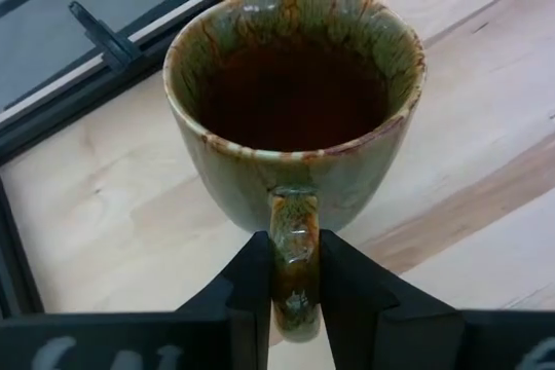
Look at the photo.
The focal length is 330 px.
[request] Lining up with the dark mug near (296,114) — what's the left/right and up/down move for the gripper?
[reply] 0.7 cm right, 3.4 cm up.
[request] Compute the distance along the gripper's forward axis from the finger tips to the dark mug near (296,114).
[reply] 6.8 cm.
